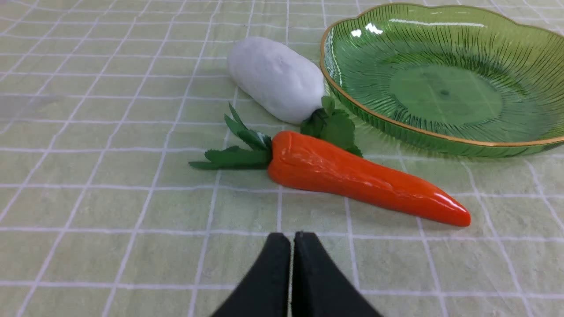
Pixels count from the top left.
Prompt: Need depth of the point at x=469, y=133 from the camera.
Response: Maybe 13 inches.

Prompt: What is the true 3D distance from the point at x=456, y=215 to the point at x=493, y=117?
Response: 6 inches or so.

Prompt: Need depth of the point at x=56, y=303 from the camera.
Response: 9 inches.

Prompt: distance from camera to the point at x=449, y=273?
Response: The depth is 10 inches.

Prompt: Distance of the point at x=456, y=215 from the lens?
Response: Close to 10 inches.

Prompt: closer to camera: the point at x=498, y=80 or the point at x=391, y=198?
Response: That would be the point at x=391, y=198.

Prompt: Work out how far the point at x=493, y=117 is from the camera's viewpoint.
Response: It's about 14 inches away.

